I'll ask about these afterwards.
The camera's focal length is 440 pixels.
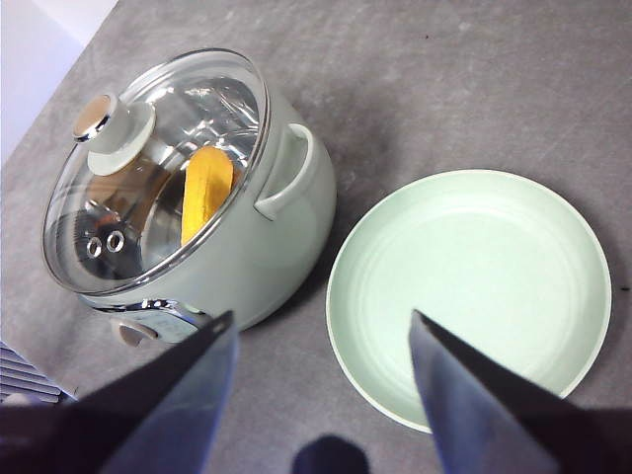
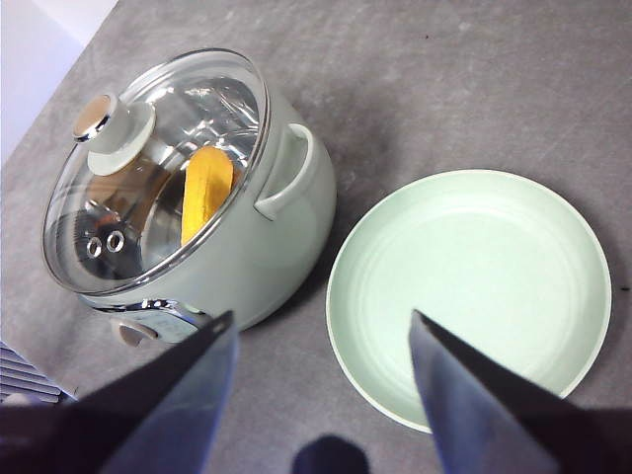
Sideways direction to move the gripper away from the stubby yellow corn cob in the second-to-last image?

Right.

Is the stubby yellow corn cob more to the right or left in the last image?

Left.

